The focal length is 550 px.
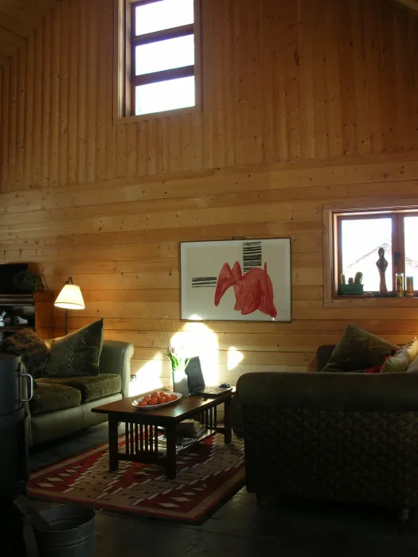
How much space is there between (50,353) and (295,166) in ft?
9.62

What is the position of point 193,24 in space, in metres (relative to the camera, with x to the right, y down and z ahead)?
(-0.17, -2.67, 5.74)

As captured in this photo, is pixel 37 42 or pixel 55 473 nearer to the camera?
pixel 55 473

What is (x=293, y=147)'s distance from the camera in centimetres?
522

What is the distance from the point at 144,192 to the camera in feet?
19.1

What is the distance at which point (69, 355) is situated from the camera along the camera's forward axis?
5.10 metres

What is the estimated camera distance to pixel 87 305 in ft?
19.9

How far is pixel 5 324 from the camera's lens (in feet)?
19.6

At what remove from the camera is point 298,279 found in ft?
16.9

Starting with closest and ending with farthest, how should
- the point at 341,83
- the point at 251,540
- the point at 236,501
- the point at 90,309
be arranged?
the point at 251,540 < the point at 236,501 < the point at 341,83 < the point at 90,309

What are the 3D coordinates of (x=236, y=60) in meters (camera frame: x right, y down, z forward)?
(0.27, -2.18, 5.48)

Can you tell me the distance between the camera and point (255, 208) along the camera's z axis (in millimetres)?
5332

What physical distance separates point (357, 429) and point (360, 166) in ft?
9.40

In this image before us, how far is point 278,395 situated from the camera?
9.52ft

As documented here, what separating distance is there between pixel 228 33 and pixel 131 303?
2.95 metres

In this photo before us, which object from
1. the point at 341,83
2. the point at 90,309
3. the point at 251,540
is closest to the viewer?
the point at 251,540

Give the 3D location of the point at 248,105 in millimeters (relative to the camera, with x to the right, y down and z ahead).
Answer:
(386, -1715, 5414)

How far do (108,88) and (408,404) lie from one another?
4.82m

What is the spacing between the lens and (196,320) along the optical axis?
5.53m

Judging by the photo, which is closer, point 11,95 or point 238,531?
point 238,531

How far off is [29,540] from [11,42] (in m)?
5.76

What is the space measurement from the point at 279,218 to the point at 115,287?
1.96 meters

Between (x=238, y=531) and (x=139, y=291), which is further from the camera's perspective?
(x=139, y=291)
